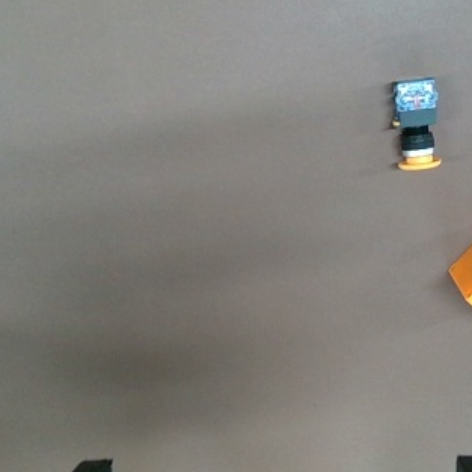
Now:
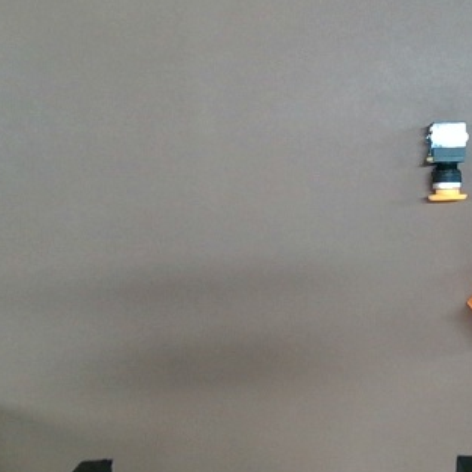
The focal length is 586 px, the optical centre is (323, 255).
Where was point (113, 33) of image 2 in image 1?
[8, 7]
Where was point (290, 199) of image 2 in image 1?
[245, 180]
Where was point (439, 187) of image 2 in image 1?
[410, 155]
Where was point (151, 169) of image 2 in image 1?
[83, 163]
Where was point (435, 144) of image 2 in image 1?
[401, 107]
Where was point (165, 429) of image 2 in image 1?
[146, 424]
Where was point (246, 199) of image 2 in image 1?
[196, 185]
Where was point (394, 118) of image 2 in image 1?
[352, 77]
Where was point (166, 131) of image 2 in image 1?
[93, 118]
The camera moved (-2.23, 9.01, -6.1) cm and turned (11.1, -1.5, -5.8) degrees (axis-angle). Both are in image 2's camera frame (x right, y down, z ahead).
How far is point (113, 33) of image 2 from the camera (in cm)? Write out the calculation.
Match in image 1: (8, 7)
Lens distortion: small
Without the rotation = (8, 7) rotated by (-11.1, 1.5, 5.8) degrees = (66, 107)
Shift in y = 107 - 33 = 74 px
Pixels from centre = 107 - 255 = -148 px
Depth = (focal length * move down - pixels from centre * move ahead) / shift = (586 * 9.01 - (-148) * (-6.1)) / 74 = (5279.86 - 902.8) / 74 = 4377.06 / 74 = 59.1 cm
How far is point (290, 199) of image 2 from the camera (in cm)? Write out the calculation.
Match in image 1: (245, 180)
Lens distortion: small
Without the rotation = (245, 180) rotated by (-11.1, 1.5, 5.8) degrees = (263, 287)
Shift in y = 287 - 199 = 88 px
Pixels from centre = 287 - 255 = 32 px
Depth = (focal length * move down - pixels from centre * move ahead) / shift = (586 * 9.01 - 32 * (-6.1)) / 88 = (5279.86 - (-195.2)) / 88 = 5475.06 / 88 = 62.2 cm
